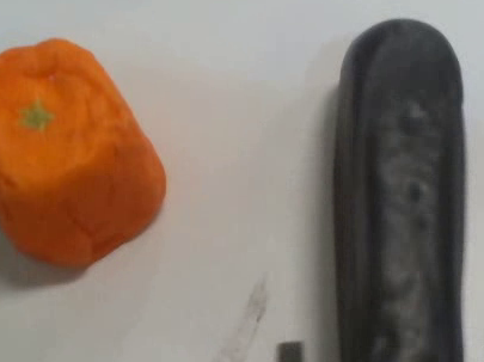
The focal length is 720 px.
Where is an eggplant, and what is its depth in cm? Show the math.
Pixel: (400, 139)
Endpoints: (336, 254), (461, 254)
Apparent span = 461 - 336 = 125 px
Actual span ≈ 3.8 cm
Distance = focal length * actual span / apparent span = 720 * 3.8 / 125 = 21.9 cm
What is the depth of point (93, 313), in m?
0.236
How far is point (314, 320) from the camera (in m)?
0.237
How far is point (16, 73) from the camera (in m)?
0.215
